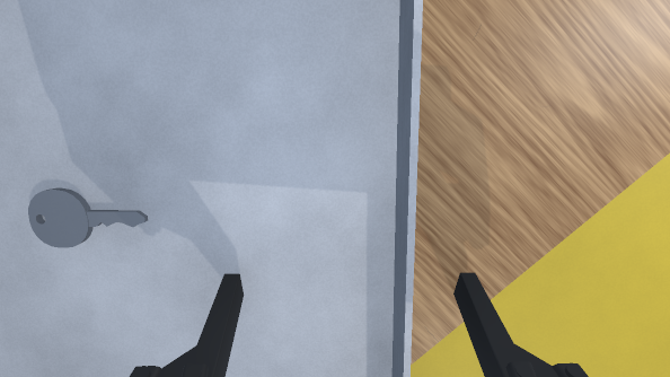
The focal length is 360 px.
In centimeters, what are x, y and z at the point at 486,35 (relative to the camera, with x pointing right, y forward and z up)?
(5.3, 12.7, 5.4)

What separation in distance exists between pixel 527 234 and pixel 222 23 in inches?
5.47

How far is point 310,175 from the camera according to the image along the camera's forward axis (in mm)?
136

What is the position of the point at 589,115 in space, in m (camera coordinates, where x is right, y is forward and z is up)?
(0.092, 0.132, 0.026)

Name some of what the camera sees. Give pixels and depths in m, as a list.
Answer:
- key (72,217): 0.139 m
- tray (217,172): 0.137 m

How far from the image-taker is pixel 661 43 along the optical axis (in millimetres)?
127

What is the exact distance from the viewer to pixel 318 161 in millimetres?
135

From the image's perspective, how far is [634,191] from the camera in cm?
13.8

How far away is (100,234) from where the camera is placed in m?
0.143

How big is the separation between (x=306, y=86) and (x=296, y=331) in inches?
3.93

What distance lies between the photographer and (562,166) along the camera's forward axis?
0.136 m

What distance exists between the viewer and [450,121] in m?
0.134

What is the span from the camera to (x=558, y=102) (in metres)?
0.131

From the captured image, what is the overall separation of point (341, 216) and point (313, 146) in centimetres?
2.9

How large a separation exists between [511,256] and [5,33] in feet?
0.686
